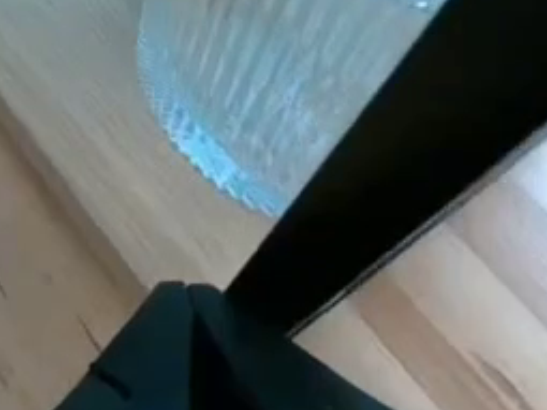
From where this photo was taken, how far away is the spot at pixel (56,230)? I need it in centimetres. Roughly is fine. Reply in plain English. The spot at pixel (56,230) appears at a camera distance of 19 cm.
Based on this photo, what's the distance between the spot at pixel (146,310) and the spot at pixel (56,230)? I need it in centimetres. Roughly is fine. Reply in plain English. The segment joining the spot at pixel (146,310) and the spot at pixel (56,230) has a length of 11 cm.
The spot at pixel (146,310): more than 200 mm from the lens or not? No.
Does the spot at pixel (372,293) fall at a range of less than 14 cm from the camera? No.
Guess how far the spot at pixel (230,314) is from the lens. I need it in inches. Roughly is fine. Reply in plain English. The distance from the camera to the spot at pixel (230,314) is 4 in.
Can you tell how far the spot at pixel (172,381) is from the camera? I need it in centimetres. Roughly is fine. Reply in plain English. The z-distance from the camera to the spot at pixel (172,381) is 7 cm.
